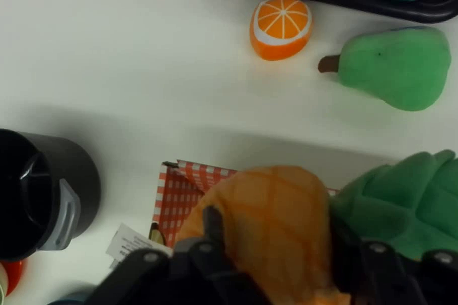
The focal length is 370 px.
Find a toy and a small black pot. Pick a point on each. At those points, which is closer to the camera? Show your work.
Toy: at (390, 64), depth: about 28.9 cm
Small black pot: at (21, 175), depth: about 39.1 cm
Compare the depths: 28.9 < 39.1
Answer: toy
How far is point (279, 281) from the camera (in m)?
0.139
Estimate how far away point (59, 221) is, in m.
0.304
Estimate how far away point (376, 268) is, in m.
0.109
